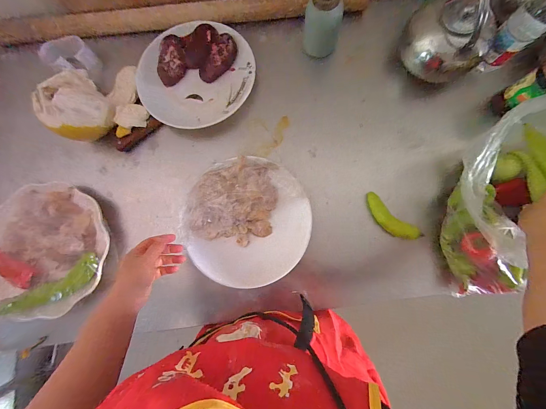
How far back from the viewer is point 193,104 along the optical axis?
53.6 cm

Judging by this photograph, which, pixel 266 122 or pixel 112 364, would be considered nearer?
pixel 112 364

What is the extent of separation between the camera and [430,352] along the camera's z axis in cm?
44.4

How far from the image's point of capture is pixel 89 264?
47.5 centimetres

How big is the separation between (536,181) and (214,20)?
28.44 inches

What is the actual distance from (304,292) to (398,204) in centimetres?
26.8

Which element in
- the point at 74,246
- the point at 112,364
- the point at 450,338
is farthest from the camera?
the point at 74,246

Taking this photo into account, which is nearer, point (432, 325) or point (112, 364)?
point (112, 364)

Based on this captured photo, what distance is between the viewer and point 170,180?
0.55 meters

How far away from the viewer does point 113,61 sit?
0.57 m

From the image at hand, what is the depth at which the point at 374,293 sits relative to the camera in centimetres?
50.1

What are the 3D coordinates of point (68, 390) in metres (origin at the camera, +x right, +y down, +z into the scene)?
(-0.249, 0.226, 0.292)

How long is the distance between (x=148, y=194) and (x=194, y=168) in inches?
4.73

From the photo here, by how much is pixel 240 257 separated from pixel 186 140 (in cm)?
29.1

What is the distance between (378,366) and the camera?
0.46 m

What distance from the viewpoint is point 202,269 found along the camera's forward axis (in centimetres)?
48.1

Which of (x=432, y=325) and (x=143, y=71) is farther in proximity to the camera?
(x=143, y=71)

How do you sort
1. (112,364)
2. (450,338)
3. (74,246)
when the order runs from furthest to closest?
(74,246) → (450,338) → (112,364)

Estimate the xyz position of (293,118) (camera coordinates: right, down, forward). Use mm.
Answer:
(46, -193, 538)

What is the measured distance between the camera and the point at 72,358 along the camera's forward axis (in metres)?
0.30

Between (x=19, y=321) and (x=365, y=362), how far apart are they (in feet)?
2.28

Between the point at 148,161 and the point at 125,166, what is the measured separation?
53 mm

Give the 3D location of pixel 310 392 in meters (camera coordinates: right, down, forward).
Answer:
(0.029, 0.148, 0.189)
